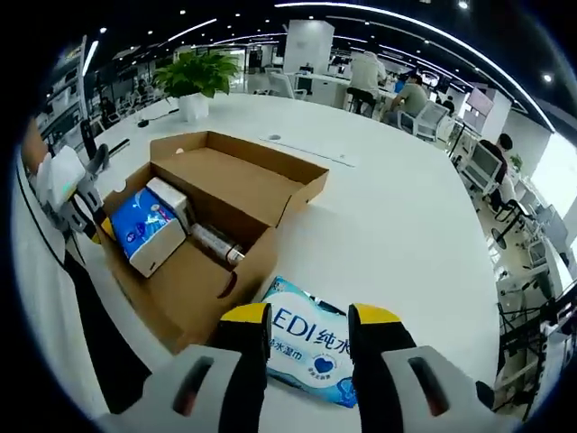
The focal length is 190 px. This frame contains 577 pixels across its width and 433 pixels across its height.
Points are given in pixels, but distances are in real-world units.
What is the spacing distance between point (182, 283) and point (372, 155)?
58.2 cm

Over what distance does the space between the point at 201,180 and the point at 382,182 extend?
40.2 centimetres

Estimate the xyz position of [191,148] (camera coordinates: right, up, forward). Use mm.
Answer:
(-246, 157, 339)

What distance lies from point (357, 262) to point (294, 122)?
1.955 ft

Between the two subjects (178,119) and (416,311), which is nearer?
(416,311)

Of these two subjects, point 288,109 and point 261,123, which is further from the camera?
point 288,109

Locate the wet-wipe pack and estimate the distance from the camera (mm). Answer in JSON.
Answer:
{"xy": [311, 352], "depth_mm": 135}

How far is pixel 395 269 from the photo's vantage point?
28.0cm

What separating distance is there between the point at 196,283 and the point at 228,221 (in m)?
0.100

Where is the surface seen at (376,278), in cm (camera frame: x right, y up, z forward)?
(10.9, -8.7, 26.5)

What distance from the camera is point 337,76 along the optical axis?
14.135 ft

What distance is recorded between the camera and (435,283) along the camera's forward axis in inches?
10.41

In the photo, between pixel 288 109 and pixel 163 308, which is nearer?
pixel 163 308

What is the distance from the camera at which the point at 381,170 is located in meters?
0.490

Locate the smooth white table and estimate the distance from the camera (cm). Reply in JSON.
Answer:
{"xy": [397, 225], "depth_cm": 34.8}

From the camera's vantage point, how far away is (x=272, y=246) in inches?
8.25

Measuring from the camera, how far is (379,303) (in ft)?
0.780

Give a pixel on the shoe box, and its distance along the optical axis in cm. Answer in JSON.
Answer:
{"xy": [225, 194], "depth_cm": 22.4}

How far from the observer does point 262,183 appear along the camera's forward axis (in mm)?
284

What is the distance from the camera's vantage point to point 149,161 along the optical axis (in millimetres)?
251
